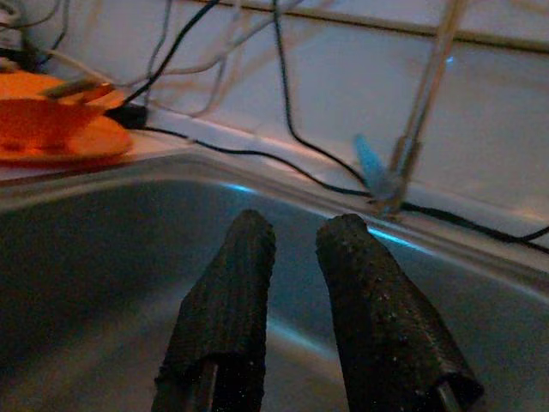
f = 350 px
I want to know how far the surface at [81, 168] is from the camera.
33.3 cm

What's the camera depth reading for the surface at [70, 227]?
29.4 cm

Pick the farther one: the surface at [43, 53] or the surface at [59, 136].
The surface at [43, 53]

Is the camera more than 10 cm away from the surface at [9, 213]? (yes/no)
Yes

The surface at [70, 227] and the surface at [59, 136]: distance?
11.6 cm

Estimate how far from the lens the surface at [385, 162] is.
41.2 cm

